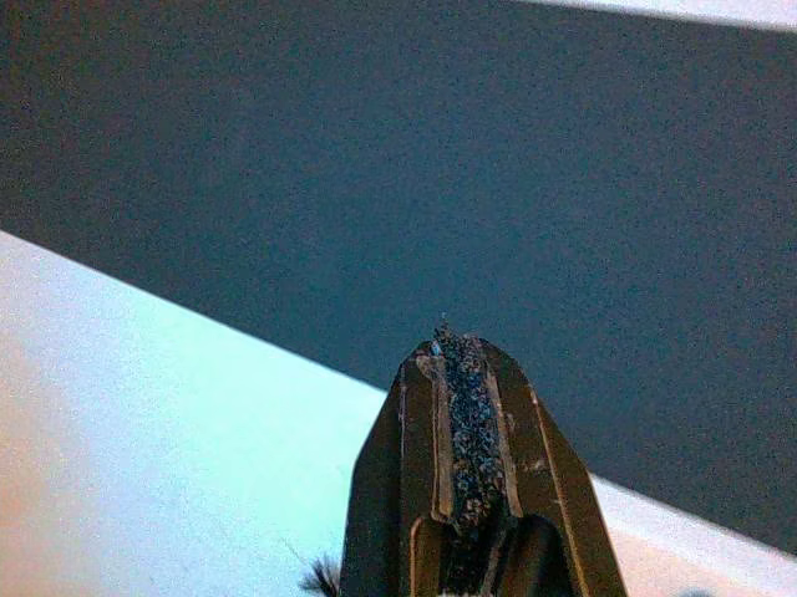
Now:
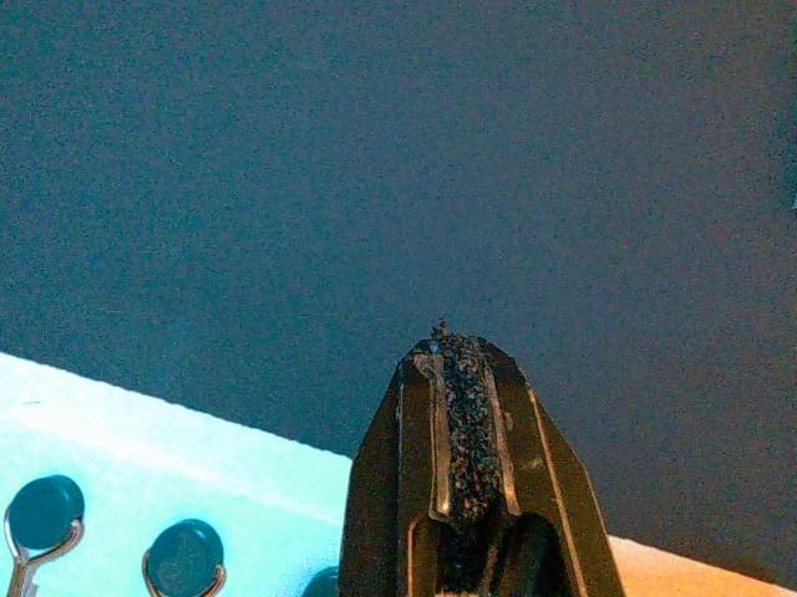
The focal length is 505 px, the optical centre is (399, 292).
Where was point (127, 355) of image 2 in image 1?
hidden
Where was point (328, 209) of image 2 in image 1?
[553, 277]
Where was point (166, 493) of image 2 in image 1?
hidden
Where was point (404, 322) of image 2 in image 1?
[611, 360]
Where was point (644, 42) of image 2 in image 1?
out of view
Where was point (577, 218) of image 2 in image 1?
[747, 290]
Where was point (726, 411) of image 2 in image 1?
out of view
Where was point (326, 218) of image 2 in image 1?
[553, 283]
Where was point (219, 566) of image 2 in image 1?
hidden
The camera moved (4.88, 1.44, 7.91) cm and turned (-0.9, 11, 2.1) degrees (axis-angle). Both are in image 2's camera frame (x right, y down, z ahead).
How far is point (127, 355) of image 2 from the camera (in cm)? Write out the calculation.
Same point in image 1: hidden, so can't triangulate
Depth by eye ≈ 15.7 cm
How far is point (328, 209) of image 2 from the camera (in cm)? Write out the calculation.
Same point in image 1: (553, 277)
Lens distortion: small
Without the rotation = (553, 277) rotated by (0.9, -11, -2.1) degrees = (451, 266)
Parallax in x = 451 - 328 = 123 px
Pixels from centre = 451 - 399 = 52 px
Depth = (focal length · move right - pixels from centre · move ahead) / parallax = (505 · 4.88 - 52 · 7.91) / 123 = (2464.4 - 411.32) / 123 = 2053.08 / 123 = 16.7 cm
